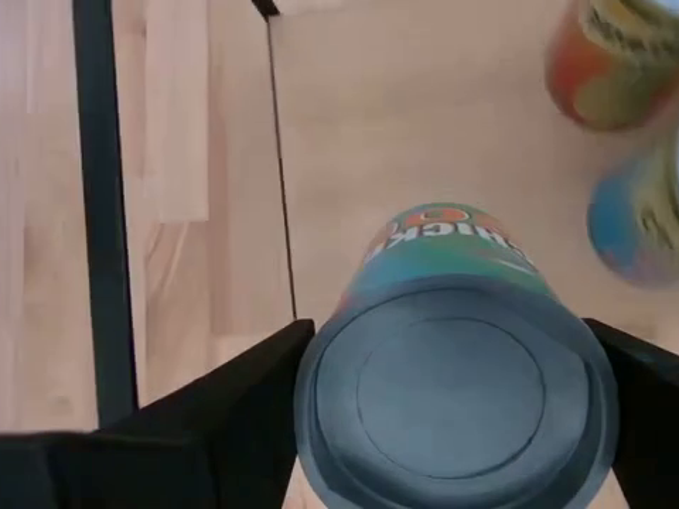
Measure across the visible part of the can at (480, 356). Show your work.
Actual size ≈ 5.5 cm
Opposite edges: (304, 356), (604, 356)
Apparent size = 604 − 304 = 300 px
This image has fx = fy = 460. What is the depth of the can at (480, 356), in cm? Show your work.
Depth = focal length × actual size ÷ apparent size = 460 × 5.5 ÷ 300 = 8.4 cm
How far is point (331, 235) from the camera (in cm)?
24.9
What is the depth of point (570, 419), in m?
0.086
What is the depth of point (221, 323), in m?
0.299
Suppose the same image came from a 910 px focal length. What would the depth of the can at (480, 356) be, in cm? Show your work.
Depth = focal length × actual size ÷ apparent size = 910 × 5.5 ÷ 300 = 16.7 cm
